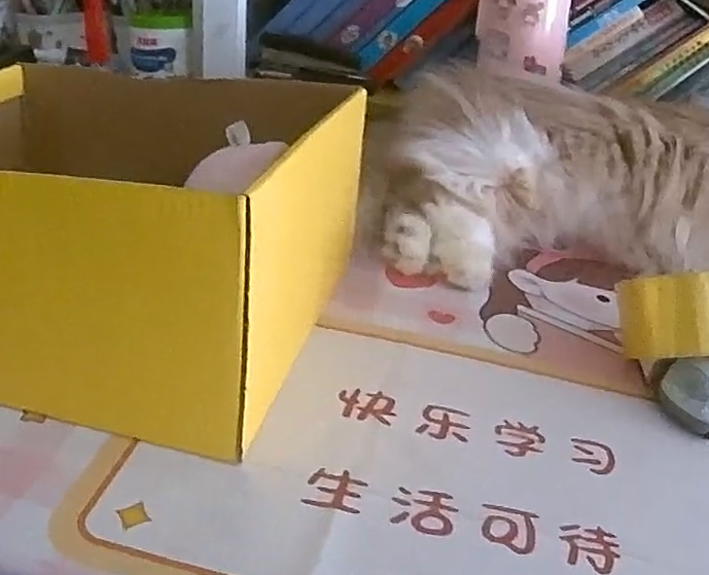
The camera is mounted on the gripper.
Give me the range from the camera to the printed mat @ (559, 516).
307 mm.

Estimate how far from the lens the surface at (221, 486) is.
I'd say 298 mm.

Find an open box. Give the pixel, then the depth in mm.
(85, 259), 278 mm

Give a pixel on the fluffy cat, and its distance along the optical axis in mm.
(641, 187), 539 mm

